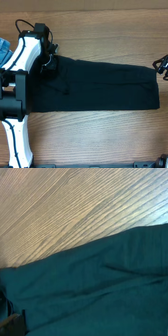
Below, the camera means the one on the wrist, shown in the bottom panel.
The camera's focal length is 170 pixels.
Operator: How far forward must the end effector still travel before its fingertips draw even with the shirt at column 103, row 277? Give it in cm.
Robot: 18.7cm.
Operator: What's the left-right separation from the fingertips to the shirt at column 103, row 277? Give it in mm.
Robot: Right: 11mm.
